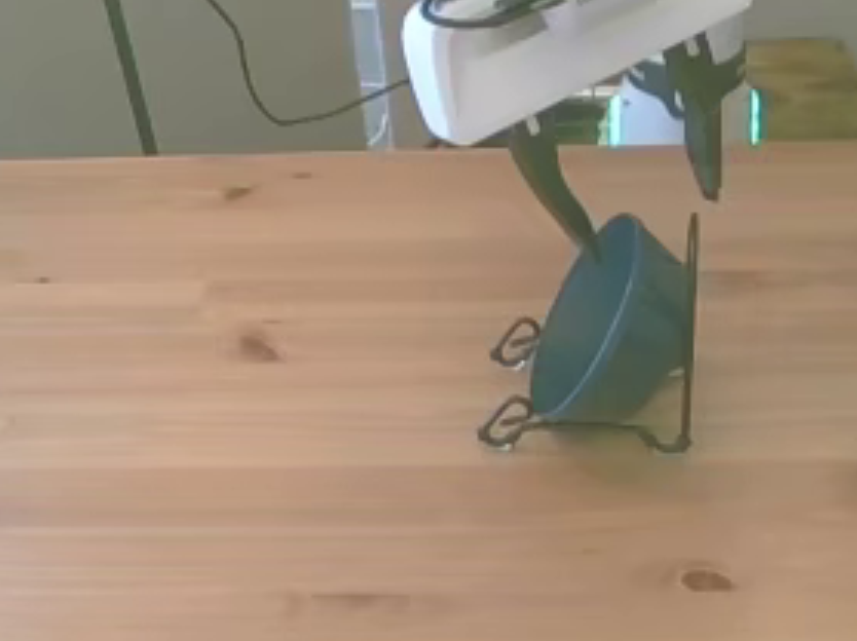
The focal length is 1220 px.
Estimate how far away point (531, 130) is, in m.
0.66
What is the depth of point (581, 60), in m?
0.65
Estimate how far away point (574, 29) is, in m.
0.64
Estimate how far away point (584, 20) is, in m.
0.65
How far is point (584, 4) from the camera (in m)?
0.64
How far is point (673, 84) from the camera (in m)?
0.69
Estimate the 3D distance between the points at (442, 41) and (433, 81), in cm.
2.1
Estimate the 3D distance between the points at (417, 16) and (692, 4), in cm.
15.7
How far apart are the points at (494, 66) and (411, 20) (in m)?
0.05
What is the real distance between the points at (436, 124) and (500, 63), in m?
0.05
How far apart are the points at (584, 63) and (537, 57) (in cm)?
2.7
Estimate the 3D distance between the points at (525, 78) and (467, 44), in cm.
3.7
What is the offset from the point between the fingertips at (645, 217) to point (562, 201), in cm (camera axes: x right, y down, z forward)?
-5.0, -0.8, -3.5
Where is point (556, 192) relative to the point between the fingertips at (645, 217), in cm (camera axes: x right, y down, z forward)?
-5.4, -1.3, -3.8
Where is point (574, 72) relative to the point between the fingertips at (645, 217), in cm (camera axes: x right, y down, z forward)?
-4.4, -7.6, -5.8
